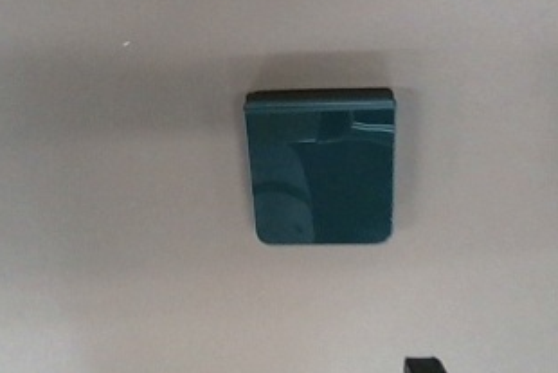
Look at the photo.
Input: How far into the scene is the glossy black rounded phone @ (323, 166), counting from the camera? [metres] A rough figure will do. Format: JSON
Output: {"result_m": 0.34}
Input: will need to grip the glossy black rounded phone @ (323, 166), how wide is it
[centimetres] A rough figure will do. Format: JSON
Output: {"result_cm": 7}
